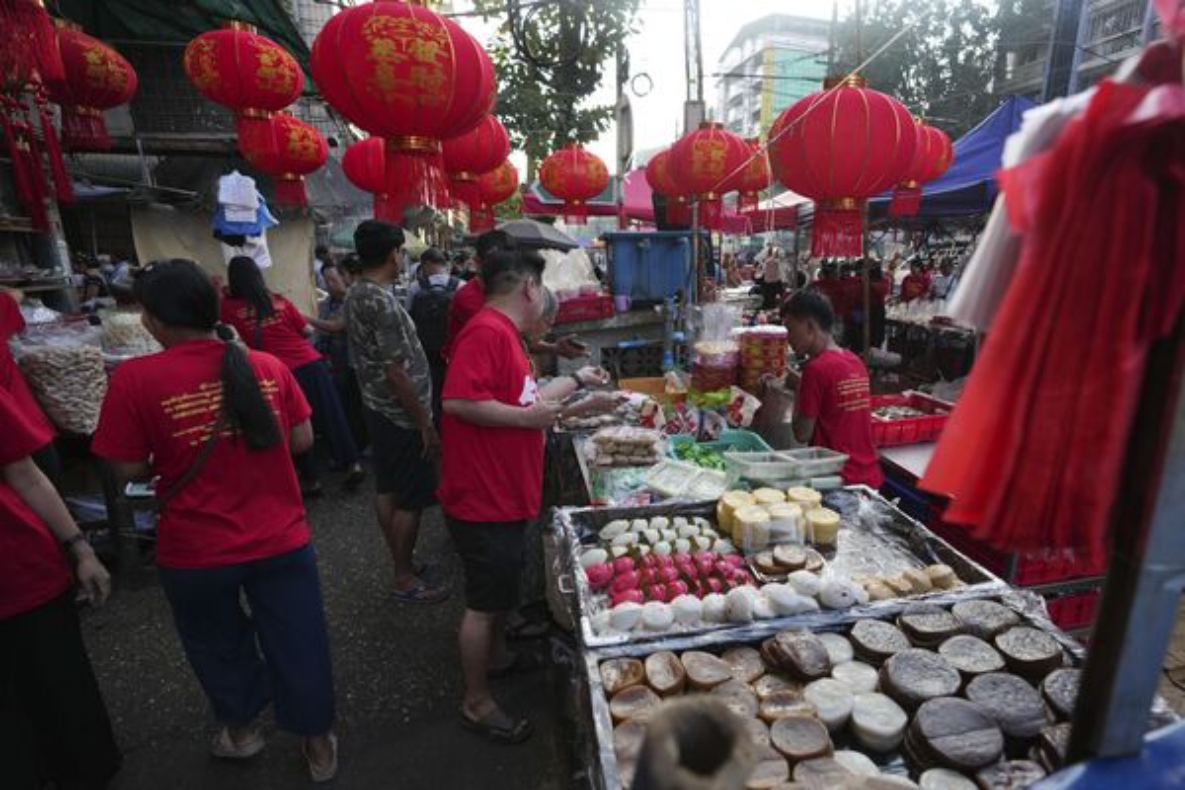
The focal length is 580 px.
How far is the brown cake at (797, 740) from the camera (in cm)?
157.5
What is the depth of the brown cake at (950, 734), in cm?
153.4
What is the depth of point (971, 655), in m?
1.818
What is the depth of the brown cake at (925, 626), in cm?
195.8
